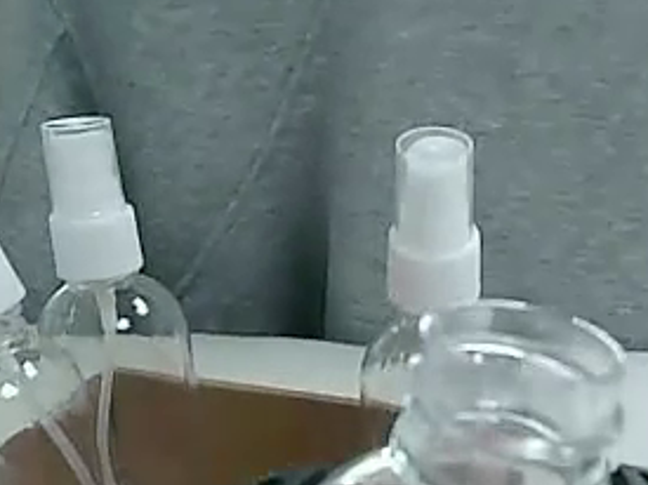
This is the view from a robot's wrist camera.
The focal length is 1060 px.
What's the range from the camera to the spot at [283, 330], in cm?
Answer: about 55.8 centimetres
Is the spot at [338, 323] nearer the camera than the spot at [611, 194] is? Answer yes or no.
Answer: no
which one closer to camera, the spot at [31, 191] or the spot at [187, 432]?
Answer: the spot at [187, 432]
Between the spot at [338, 323] and the spot at [611, 194], what's the distance, in cm?
Answer: about 15.2 centimetres
The spot at [217, 274] is how far from the camera, in cm?
Answer: about 54.9 centimetres
Estimate the real-world distance between the spot at [389, 158] and the spot at [217, 274]. Report lengths in cm.
Answer: about 12.5 centimetres
what is distance of the spot at [389, 158] to the camera
Report lengths in cm.
Answer: about 47.1 centimetres
I need the actual distance from the spot at [187, 432] to the spot at [283, 330], not the on-screen one. Report lengths in cm.
Answer: about 22.7 centimetres
